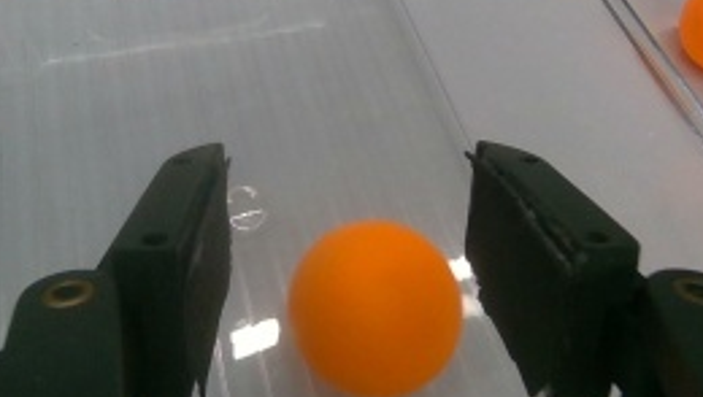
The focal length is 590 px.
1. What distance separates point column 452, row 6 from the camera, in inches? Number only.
8.9
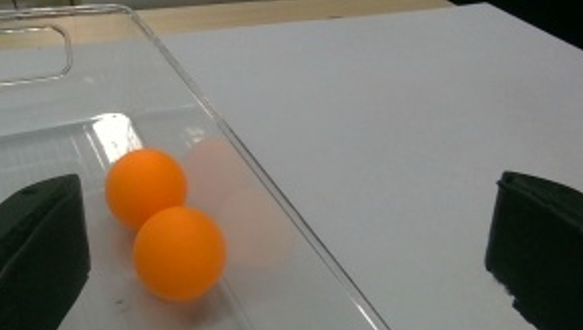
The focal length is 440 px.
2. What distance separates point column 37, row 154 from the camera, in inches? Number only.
9.7
